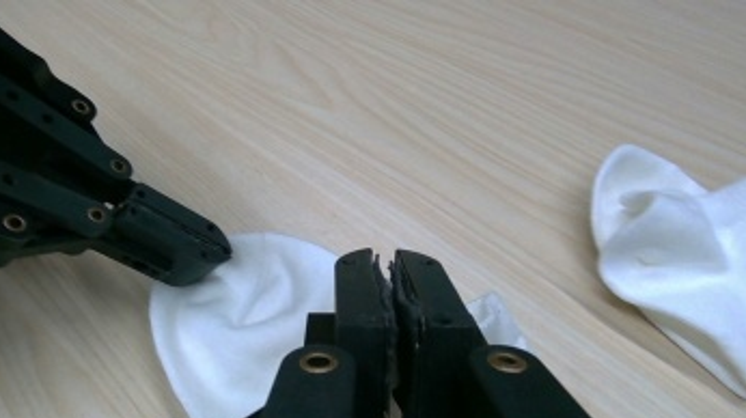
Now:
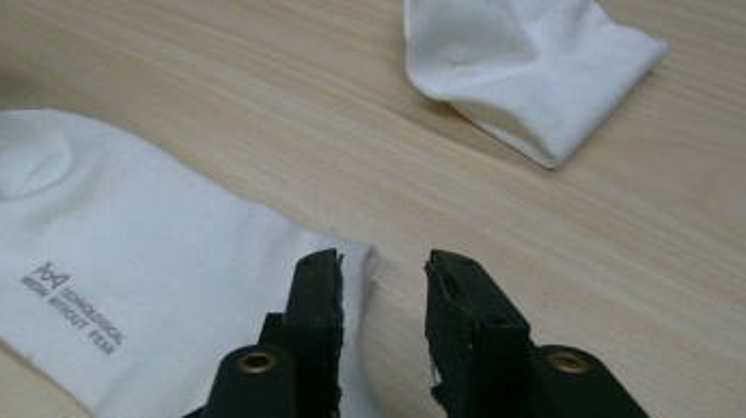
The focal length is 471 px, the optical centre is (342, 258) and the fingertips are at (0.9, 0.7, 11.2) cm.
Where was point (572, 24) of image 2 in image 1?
out of view
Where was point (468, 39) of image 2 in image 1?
[666, 247]
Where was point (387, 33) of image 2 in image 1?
[559, 202]
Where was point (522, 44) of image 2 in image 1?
[716, 255]
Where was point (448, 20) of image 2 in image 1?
[654, 230]
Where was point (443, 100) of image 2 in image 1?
[632, 303]
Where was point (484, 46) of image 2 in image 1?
[678, 253]
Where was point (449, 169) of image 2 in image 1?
[634, 377]
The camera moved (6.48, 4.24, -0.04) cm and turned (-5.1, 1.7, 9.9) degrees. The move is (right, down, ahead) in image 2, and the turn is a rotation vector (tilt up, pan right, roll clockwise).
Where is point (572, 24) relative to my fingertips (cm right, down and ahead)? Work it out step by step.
Same point in image 1: out of view, so can't triangulate
Estimated depth: about 18.8 cm
Right of the camera = (x - centre x) * depth / focal length = (572 - 342) * 18.8 / 471 = 9.2 cm
Down from the camera = (y - centre y) * depth / focal length = (24 - 258) * 18.8 / 471 = -9.3 cm
From the fingertips = (right, down, depth) - fingertips = (9.2, -9.3, 18.8) - (0.9, 0.7, 11.2) = (8.3, -10.0, 7.6) cm
Between the fingers? no
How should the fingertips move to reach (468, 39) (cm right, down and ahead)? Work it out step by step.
Same point in image 1: (666, 247)
Lens distortion: small
Corrected for the turn = (666, 247) rotated by (5.1, -1.7, -9.9) degrees = (639, 152)
Shift in x = 639 - 468 = 171 px
Pixels from centre = 639 - 342 = 297 px
Depth = (focal length * move right - pixels from centre * move ahead) / shift = (471 * 6.48 - 297 * (-0.04)) / 171 = (3052.08 - (-11.88)) / 171 = 3063.96 / 171 = 17.9 cm
Right of the camera = (x - centre x) * depth / focal length = (468 - 342) * 17.9 / 471 = 4.8 cm
Down from the camera = (y - centre y) * depth / focal length = (39 - 258) * 17.9 / 471 = -8.3 cm
From the fingertips = (right, down, depth) - fingertips = (4.8, -8.3, 17.9) - (0.9, 0.7, 11.2) = (3.9, -9.0, 6.7) cm
Between the fingers? no
